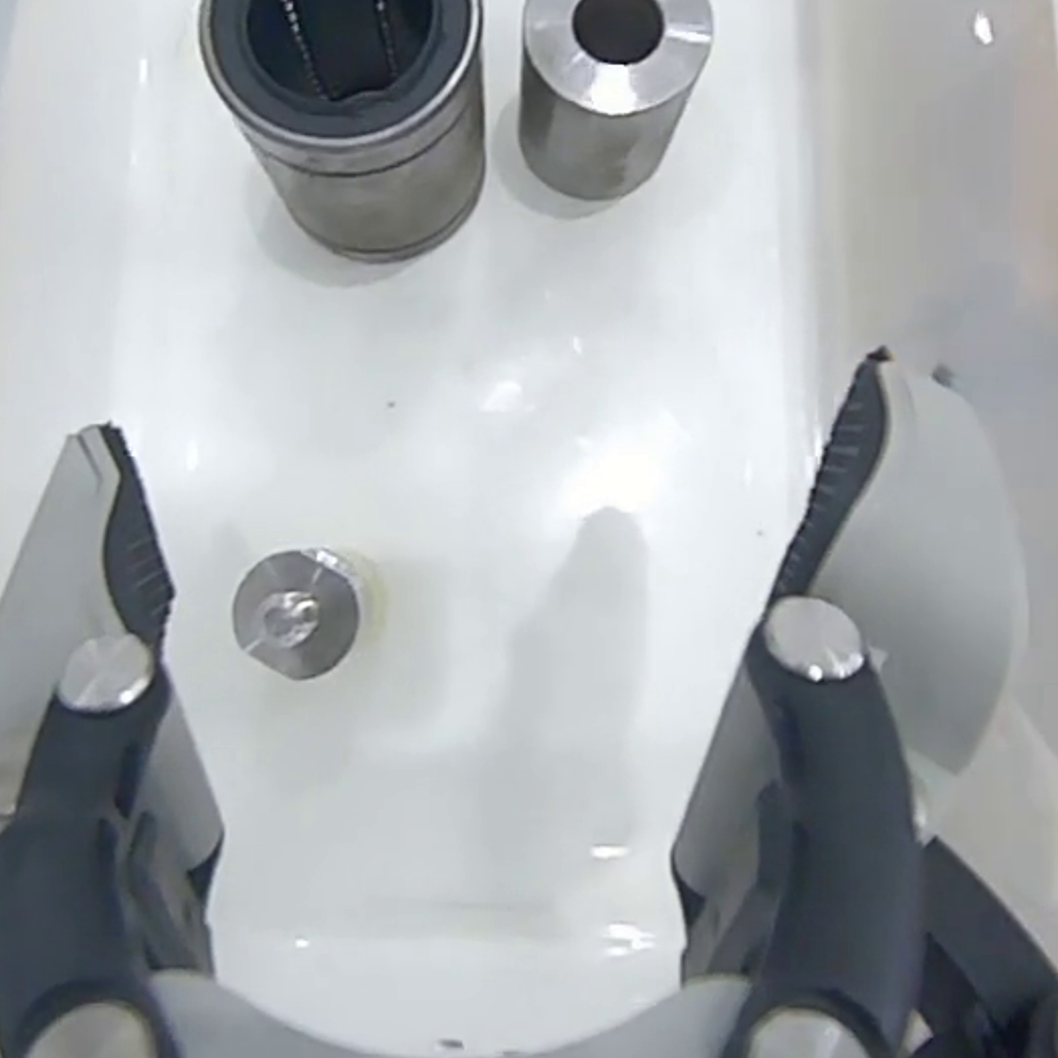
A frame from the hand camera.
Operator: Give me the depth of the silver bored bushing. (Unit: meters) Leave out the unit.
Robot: 0.192
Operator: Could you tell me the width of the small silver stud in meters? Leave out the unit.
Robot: 0.027
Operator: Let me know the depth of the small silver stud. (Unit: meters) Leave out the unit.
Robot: 0.191
